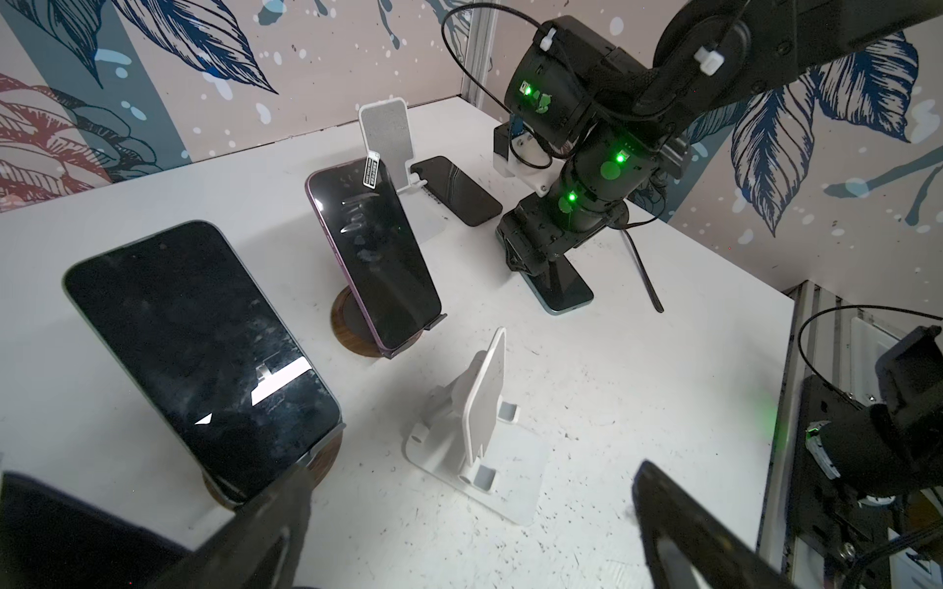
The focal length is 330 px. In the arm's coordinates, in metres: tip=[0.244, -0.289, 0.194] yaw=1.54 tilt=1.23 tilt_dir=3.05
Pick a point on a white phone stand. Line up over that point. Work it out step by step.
White phone stand: at (469, 444)
Spot straight below the gripper: (419, 562)
Gap right in the image ≈ 0.020 m
Gap up in the image ≈ 0.045 m
Image right, in the arm's axes = (cos(yaw), sin(yaw)) = (cos(1.54), sin(1.54)) = (0.031, 1.000)
Image up, in the arm's axes = (-sin(yaw), cos(yaw)) = (-1.000, 0.031)
Move = gap right × image right + gap up × image up = 0.020 × (0.031, 1.000) + 0.045 × (-1.000, 0.031) = (-0.044, 0.021) m
New position = tip + move = (0.244, -0.289) + (-0.044, 0.021) = (0.200, -0.268) m
Distance to move = √((-0.044)² + 0.021²) = 0.049 m
Lined up before the move (within 0.02 m)? 0.049 ≥ 0.02, so no
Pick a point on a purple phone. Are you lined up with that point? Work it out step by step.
Purple phone: at (361, 215)
Spot straight below the gripper: (419, 562)
Gap right in the image ≈ -0.074 m
Gap up in the image ≈ 0.198 m
Image right, in the arm's axes = (cos(yaw), sin(yaw)) = (cos(1.54), sin(1.54)) = (0.031, 1.000)
Image up, in the arm's axes = (-sin(yaw), cos(yaw)) = (-1.000, 0.031)
Move = gap right × image right + gap up × image up = -0.074 × (0.031, 1.000) + 0.198 × (-1.000, 0.031) = (-0.200, -0.068) m
New position = tip + move = (0.244, -0.289) + (-0.200, -0.068) = (0.044, -0.357) m
Distance to move = √((-0.200)² + (-0.068)²) = 0.211 m
Lined up (within 0.02 m)? 0.211 ≥ 0.02, so no
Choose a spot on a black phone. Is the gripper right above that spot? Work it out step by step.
Black phone: at (561, 289)
Spot straight below the gripper: (419, 562)
Gap right in the image ≈ 0.147 m
Gap up in the image ≈ 0.249 m
Image right, in the arm's axes = (cos(yaw), sin(yaw)) = (cos(1.54), sin(1.54)) = (0.031, 1.000)
Image up, in the arm's axes = (-sin(yaw), cos(yaw)) = (-1.000, 0.031)
Move = gap right × image right + gap up × image up = 0.147 × (0.031, 1.000) + 0.249 × (-1.000, 0.031) = (-0.244, 0.155) m
New position = tip + move = (0.244, -0.289) + (-0.244, 0.155) = (0.000, -0.134) m
Distance to move = √((-0.244)² + 0.155²) = 0.289 m
Lined up (within 0.02 m)? 0.289 ≥ 0.02, so no
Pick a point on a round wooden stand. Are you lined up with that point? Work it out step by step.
Round wooden stand: at (348, 324)
Spot straight below the gripper: (419, 562)
Gap right in the image ≈ -0.085 m
Gap up in the image ≈ 0.168 m
Image right, in the arm's axes = (cos(yaw), sin(yaw)) = (cos(1.54), sin(1.54)) = (0.031, 1.000)
Image up, in the arm's axes = (-sin(yaw), cos(yaw)) = (-1.000, 0.031)
Move = gap right × image right + gap up × image up = -0.085 × (0.031, 1.000) + 0.168 × (-1.000, 0.031) = (-0.171, -0.080) m
New position = tip + move = (0.244, -0.289) + (-0.171, -0.080) = (0.073, -0.369) m
Distance to move = √((-0.171)² + (-0.080)²) = 0.189 m
Lined up (within 0.02 m)? 0.189 ≥ 0.02, so no
